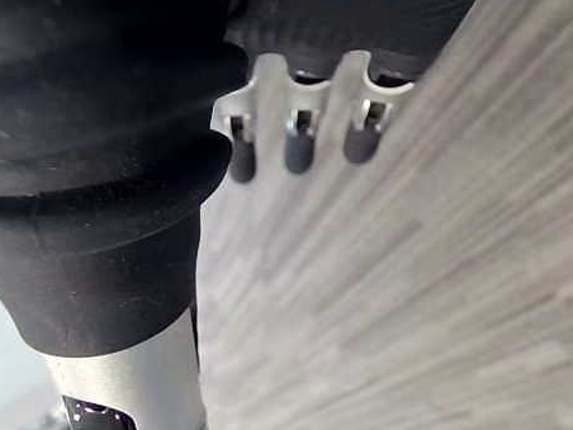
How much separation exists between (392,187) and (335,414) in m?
0.730

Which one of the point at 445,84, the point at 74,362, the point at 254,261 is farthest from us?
the point at 254,261

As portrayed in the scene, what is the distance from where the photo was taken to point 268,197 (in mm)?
966

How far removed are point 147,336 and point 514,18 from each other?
59.4cm

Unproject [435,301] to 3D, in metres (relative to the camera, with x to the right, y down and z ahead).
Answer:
(0.281, 0.164, 0.735)

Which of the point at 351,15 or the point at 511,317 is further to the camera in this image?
the point at 511,317

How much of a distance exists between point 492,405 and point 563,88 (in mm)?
571

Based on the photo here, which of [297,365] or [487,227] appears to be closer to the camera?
[487,227]

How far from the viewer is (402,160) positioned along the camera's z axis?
67.6cm

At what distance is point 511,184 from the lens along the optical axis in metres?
0.569

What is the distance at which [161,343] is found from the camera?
0.243 feet

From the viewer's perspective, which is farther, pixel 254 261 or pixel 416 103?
pixel 254 261

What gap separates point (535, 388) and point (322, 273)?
0.453m

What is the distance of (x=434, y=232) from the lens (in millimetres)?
685

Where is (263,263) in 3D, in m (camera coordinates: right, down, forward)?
(-0.069, 0.139, 1.085)

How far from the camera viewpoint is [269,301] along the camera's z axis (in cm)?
112.5

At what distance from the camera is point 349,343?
3.101ft

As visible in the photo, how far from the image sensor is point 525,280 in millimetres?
607

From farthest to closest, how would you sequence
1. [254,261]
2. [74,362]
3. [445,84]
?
[254,261]
[445,84]
[74,362]

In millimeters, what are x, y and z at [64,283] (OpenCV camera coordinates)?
(-38, 12, 63)

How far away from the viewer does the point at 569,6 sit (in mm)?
455

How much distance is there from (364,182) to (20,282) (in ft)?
2.353

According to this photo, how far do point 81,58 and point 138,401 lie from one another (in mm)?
60
